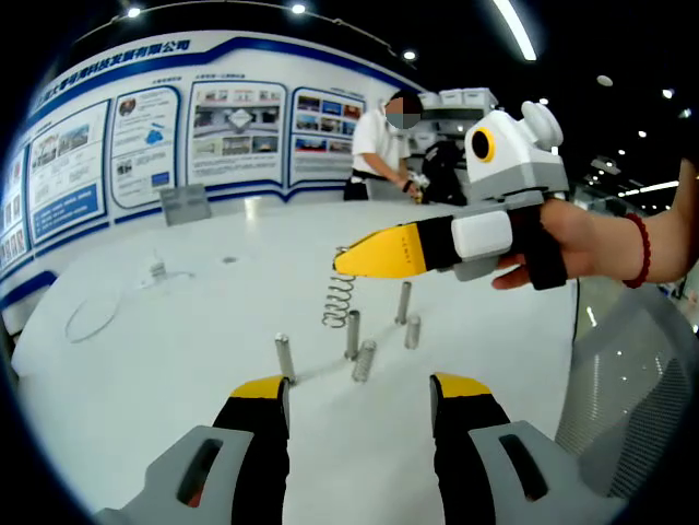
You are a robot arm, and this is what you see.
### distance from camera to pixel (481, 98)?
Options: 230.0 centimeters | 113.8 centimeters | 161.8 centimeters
161.8 centimeters

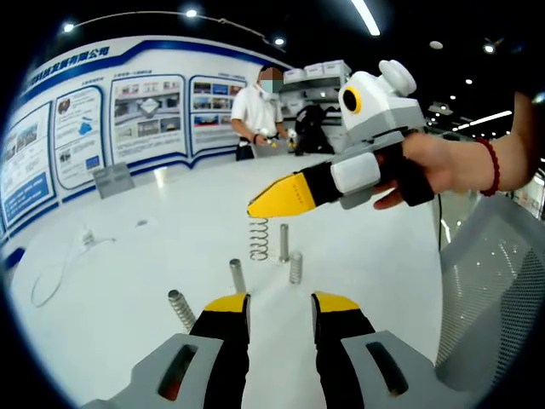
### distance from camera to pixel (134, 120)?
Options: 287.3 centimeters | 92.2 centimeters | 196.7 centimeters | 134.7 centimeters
134.7 centimeters

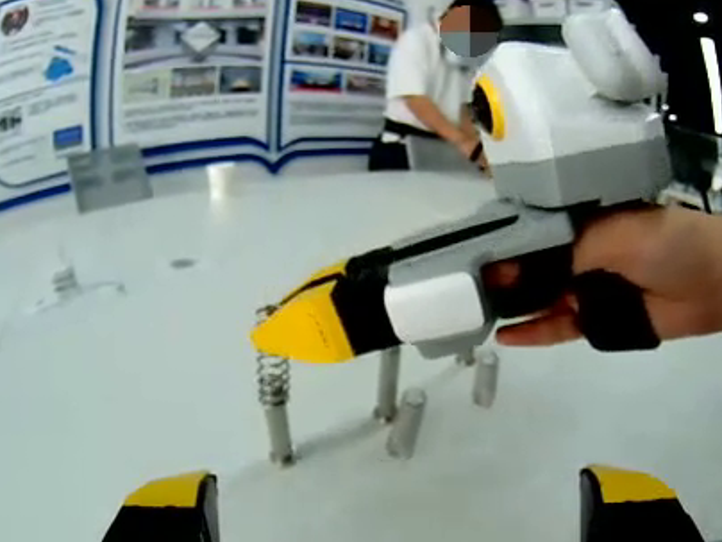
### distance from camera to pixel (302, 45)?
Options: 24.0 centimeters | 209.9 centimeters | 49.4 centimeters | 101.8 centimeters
209.9 centimeters

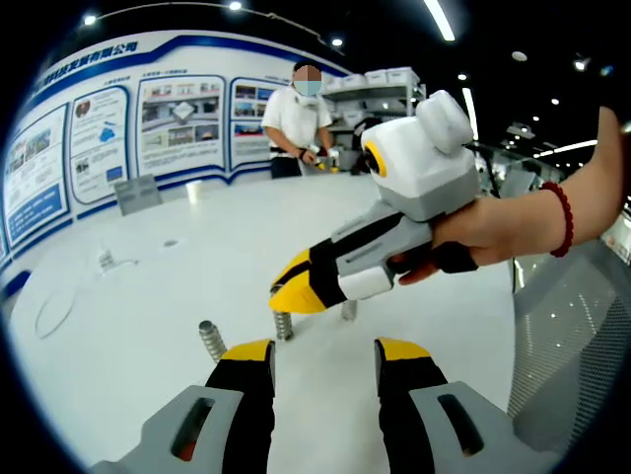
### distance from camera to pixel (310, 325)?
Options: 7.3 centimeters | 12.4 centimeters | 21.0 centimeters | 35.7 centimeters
21.0 centimeters

